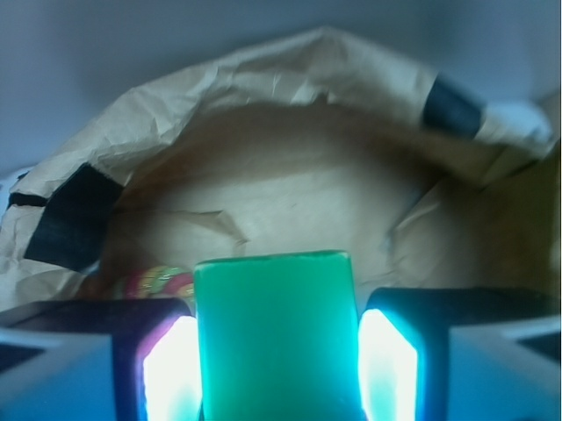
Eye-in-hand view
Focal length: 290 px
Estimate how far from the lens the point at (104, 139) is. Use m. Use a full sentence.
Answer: The camera sees the point at (104, 139) at a depth of 0.108m.
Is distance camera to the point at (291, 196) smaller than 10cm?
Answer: No.
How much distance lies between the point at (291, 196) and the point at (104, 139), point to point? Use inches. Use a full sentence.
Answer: Between the point at (291, 196) and the point at (104, 139), the distance is 4.8in.
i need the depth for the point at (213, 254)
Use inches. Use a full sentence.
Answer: In camera coordinates, the point at (213, 254) has a depth of 7.8in.
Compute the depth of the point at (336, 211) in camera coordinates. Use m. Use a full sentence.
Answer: The camera is separated from the point at (336, 211) by 0.199m.
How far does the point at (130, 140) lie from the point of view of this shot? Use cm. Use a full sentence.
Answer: In this image, the depth of the point at (130, 140) is roughly 11.2cm.
